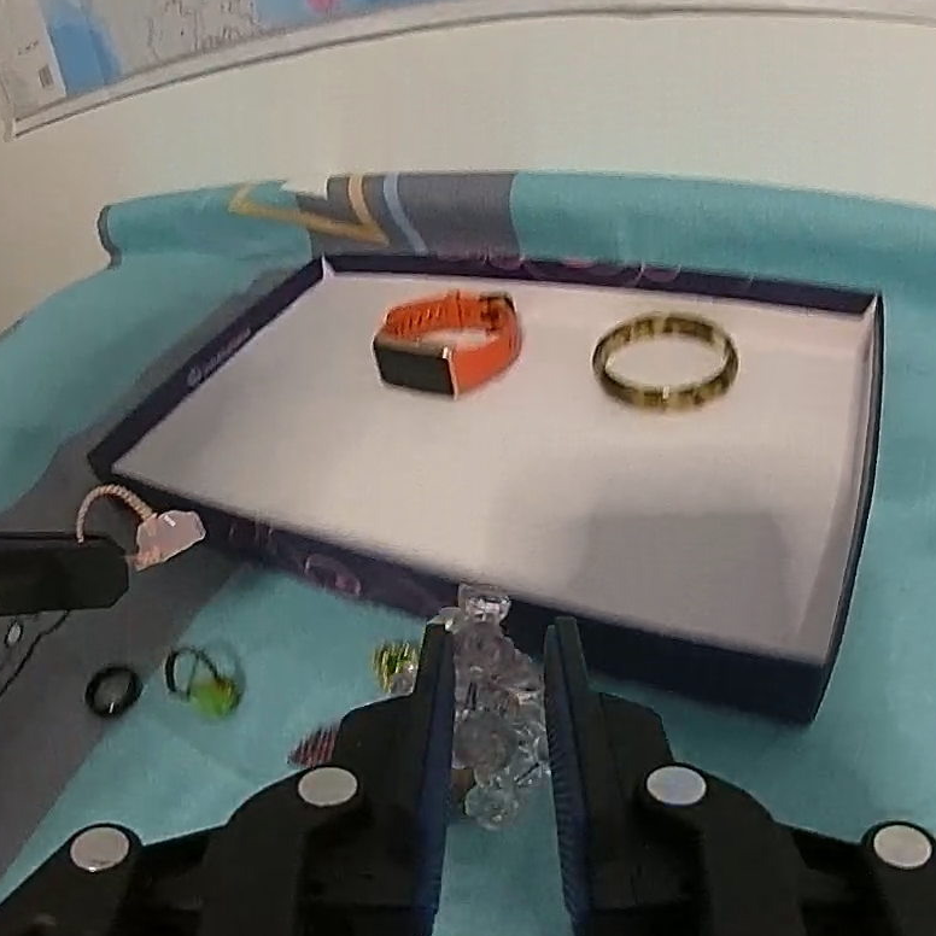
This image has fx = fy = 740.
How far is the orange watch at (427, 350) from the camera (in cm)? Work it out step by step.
Physical size ≈ 6.5 cm
Edges: (377, 361), (520, 330)
Apparent size = √((520 − 377)² + (361 − 330)²) = 146 px
Depth = focal length × physical size / apparent size = 740 × 6.5 / 146 = 32.9 cm
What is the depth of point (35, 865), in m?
0.18
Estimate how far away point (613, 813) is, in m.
0.08
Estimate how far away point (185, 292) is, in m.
0.49
